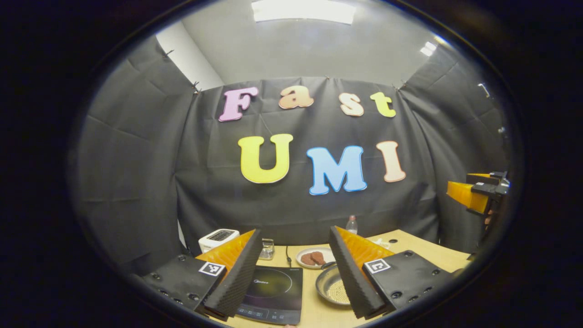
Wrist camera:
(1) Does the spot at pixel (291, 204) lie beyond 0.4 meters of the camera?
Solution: Yes.
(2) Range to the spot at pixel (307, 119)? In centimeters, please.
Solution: Depth: 98.0 centimeters.
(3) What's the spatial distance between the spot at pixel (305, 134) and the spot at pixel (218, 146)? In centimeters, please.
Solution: Roughly 61.6 centimeters.
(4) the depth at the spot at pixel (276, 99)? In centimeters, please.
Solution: 103.5 centimeters, roughly.
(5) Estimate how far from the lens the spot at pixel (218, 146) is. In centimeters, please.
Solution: Looks like 92.7 centimeters.
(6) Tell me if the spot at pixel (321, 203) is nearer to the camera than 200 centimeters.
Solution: Yes.
